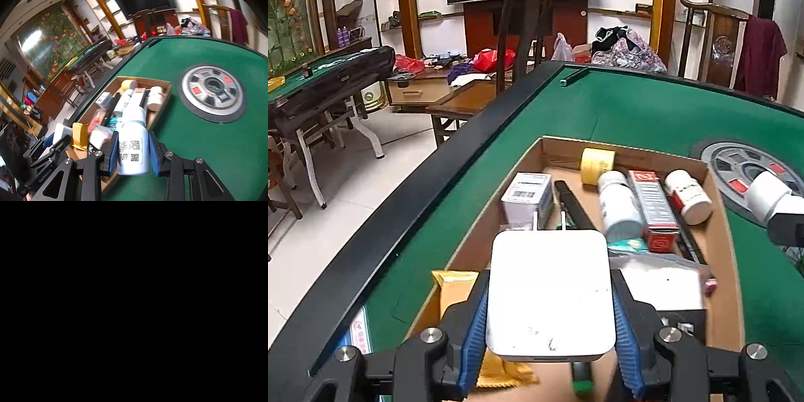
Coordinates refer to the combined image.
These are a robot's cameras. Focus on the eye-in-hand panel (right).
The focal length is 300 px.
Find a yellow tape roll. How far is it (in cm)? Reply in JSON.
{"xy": [597, 164], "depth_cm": 30.1}
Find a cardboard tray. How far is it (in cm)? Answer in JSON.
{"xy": [729, 261], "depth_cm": 20.3}
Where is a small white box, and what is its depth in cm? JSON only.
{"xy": [527, 198], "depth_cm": 25.4}
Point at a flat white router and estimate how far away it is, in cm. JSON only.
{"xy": [550, 293], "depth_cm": 9.9}
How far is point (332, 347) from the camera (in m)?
0.169
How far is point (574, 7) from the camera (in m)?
1.936
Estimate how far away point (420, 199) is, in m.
0.302
